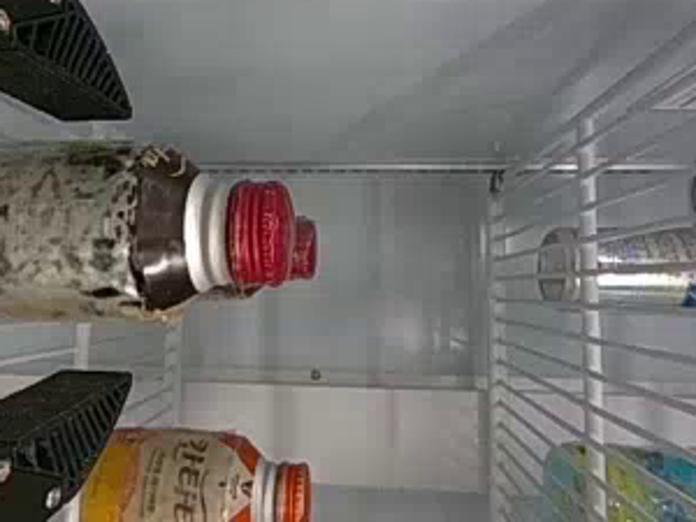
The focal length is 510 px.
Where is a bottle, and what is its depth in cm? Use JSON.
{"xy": [54, 230], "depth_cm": 15.3}
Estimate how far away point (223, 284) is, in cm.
17.7
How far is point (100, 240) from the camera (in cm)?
15.2
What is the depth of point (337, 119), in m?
0.32
